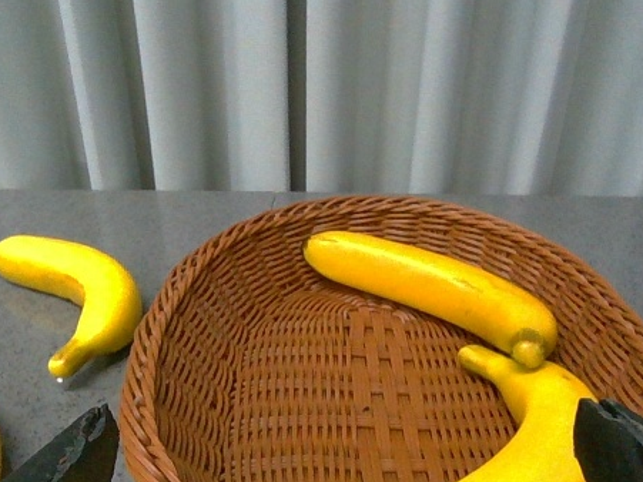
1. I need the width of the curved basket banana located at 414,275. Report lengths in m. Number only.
0.037
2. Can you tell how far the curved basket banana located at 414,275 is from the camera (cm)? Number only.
37.4
